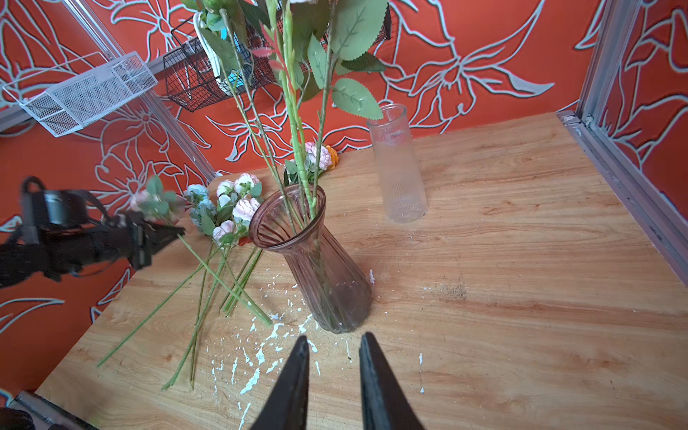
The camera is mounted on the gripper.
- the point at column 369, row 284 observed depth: 400 mm
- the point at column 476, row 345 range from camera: 309 mm
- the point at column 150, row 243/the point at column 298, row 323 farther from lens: the point at column 150, row 243
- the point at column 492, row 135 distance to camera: 573 mm
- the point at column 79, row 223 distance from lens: 404 mm
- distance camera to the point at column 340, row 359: 356 mm
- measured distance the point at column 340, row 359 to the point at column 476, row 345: 186 mm
